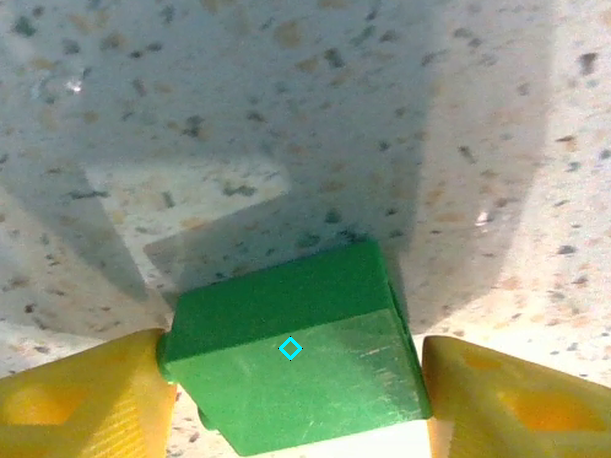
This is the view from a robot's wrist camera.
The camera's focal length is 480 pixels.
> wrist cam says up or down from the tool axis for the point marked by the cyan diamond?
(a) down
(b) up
(b)
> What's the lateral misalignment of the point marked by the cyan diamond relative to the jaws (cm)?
0.1 cm to the left
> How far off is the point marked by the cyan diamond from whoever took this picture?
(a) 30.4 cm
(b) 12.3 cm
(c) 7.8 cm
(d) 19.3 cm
(c)
